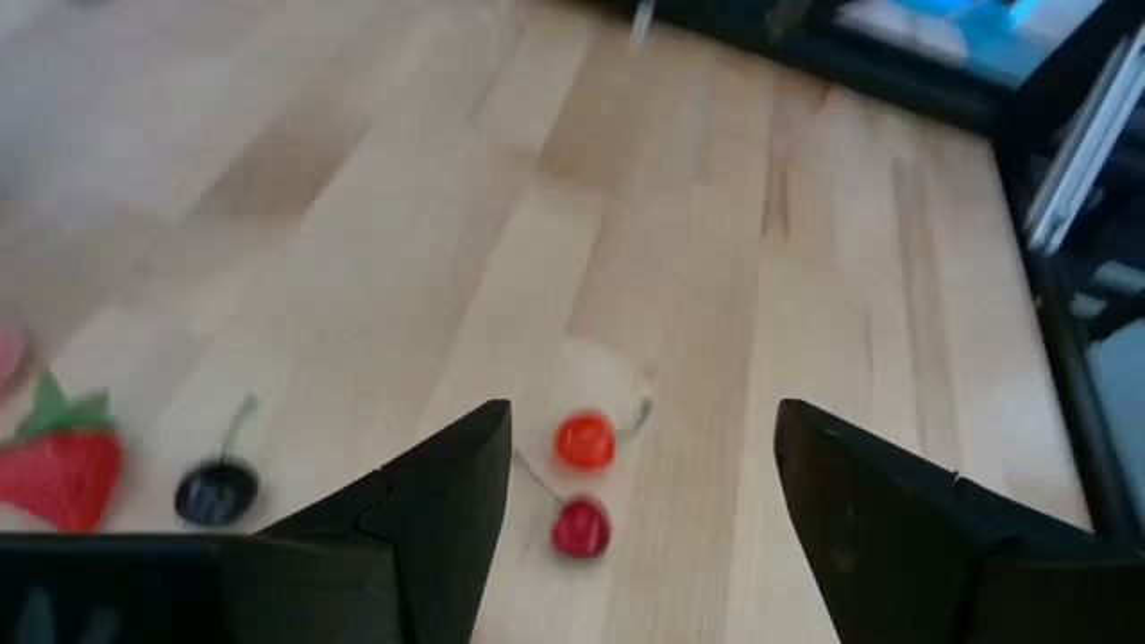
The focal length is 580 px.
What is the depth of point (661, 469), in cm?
25.5
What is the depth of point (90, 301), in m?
0.238
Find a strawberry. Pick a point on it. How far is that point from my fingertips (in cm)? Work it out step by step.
Where the fingertips would meet: pixel (631, 429), depth ≈ 11.0 cm
Strawberry: pixel (58, 469), depth ≈ 18.2 cm
Forward = object depth − fingertip depth = 18.2 − 11.0 = 7.2 cm
Right of the fingertips ≈ -17.5 cm
Down from the fingertips ≈ 2.6 cm
Distance = √(forward² + right² + down²) = √(7.2² + (-17.5)² + 2.6²) = 19.1 cm
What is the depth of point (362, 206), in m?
0.295
